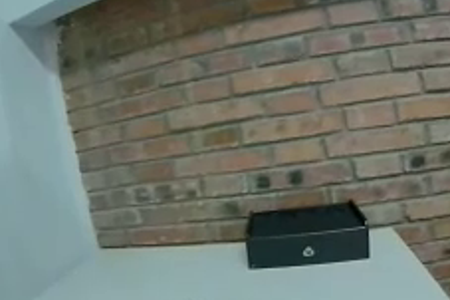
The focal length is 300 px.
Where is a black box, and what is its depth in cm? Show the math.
Pixel: (322, 235)
Edge pixels: (246, 242), (368, 229)
Apparent size = √((368 - 246)² + (242 - 229)²) = 123 px
Real size ≈ 24.1 cm
Distance from the camera = focal length · real size / apparent size = 300 · 24.1 / 123 = 58.8 cm
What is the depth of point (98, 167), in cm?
81.4
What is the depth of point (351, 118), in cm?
62.7
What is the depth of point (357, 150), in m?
0.64
